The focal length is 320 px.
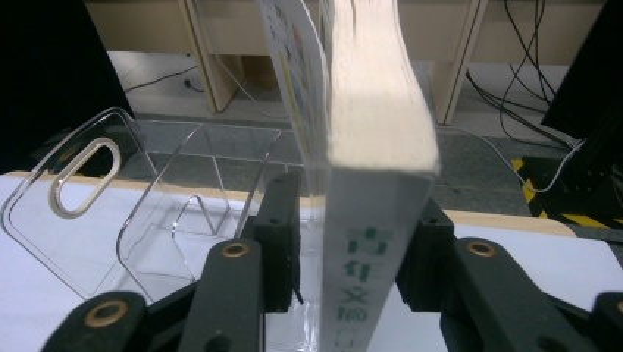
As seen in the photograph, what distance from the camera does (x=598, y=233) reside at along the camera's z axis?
3.635 feet

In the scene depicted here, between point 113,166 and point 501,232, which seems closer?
point 113,166

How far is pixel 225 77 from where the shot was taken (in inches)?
68.81

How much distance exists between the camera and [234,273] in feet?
0.200

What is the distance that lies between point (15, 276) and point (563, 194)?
154.5cm

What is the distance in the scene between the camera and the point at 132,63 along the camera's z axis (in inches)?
87.92

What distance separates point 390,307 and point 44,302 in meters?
0.336

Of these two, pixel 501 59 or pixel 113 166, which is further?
pixel 501 59

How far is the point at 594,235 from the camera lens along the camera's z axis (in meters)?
1.102

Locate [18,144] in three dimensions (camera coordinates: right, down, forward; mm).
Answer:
(-1196, -131, 1295)

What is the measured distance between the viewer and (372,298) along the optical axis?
73 mm

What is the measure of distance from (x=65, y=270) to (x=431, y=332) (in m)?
0.313

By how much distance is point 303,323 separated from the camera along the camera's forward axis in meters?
0.284

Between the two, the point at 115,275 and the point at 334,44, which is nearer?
the point at 334,44

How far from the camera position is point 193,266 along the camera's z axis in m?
0.330

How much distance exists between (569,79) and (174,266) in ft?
4.509

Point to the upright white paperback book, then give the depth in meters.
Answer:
(366, 220), 0.055 meters

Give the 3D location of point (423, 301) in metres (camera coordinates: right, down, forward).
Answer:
(0.028, 0.031, 0.078)
